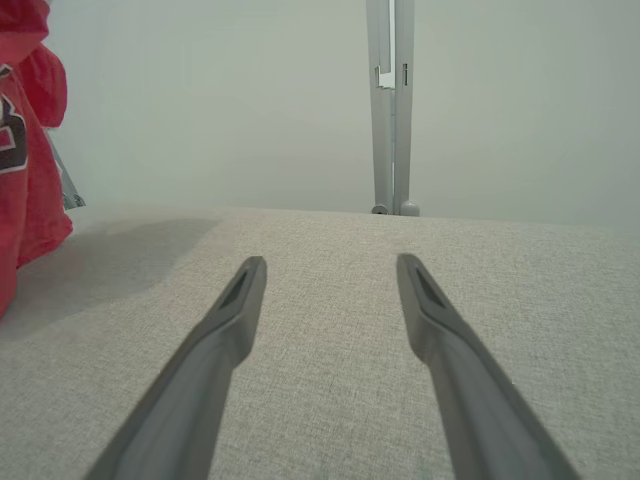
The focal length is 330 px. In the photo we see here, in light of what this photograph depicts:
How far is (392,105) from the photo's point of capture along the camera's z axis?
608mm

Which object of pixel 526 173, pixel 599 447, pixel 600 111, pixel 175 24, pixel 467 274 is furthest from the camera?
pixel 175 24

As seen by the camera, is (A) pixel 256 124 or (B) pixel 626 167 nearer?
(B) pixel 626 167

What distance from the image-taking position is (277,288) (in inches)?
10.89

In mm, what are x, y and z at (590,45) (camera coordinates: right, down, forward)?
(400, -289, 466)

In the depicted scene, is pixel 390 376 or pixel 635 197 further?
pixel 635 197

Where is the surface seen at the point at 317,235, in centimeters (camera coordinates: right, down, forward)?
(-0.3, -0.5, 35.8)

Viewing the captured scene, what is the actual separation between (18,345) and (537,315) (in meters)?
0.40

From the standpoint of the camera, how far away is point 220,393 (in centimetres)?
7.0

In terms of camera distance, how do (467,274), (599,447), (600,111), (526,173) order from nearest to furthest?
1. (599,447)
2. (467,274)
3. (600,111)
4. (526,173)

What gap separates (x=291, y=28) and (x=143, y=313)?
0.55 m

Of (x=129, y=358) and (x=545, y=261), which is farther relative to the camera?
(x=545, y=261)

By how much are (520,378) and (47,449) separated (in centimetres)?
27.5

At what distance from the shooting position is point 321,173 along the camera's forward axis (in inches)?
28.20

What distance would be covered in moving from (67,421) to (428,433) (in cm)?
21.2

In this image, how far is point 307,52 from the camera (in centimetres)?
59.7

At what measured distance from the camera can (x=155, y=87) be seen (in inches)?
29.31

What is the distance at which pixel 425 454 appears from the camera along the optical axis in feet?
0.52

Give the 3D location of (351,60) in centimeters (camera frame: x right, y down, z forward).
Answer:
(5.6, -32.0, 58.1)

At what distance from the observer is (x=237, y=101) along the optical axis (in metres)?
0.69

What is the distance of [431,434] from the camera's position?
0.539ft

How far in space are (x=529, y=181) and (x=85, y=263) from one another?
2.289 feet

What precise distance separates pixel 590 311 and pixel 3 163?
1.445ft
